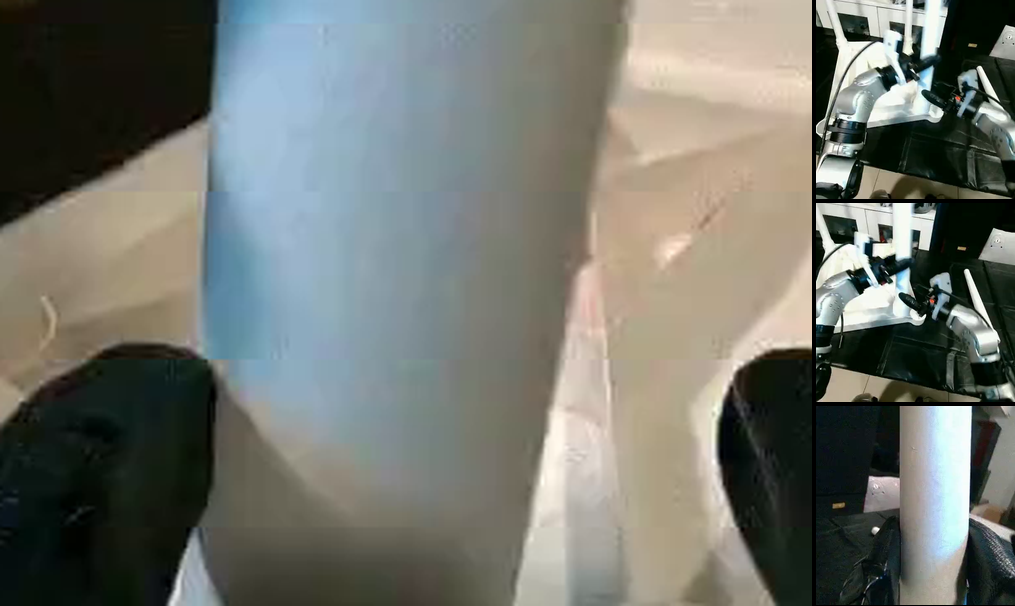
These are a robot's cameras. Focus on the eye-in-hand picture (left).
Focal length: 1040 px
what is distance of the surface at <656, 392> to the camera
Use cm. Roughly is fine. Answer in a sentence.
The distance from the camera to the surface at <656, 392> is 29 cm.
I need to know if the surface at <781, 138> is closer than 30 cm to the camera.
No
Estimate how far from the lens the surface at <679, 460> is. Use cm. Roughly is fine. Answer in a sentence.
The distance from the camera to the surface at <679, 460> is 26 cm.
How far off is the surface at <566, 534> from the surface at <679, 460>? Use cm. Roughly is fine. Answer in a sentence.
The estimated distance from the surface at <566, 534> to the surface at <679, 460> is 4 cm.
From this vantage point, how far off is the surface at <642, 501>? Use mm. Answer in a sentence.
The surface at <642, 501> is at a depth of 253 mm.
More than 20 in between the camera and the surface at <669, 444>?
No
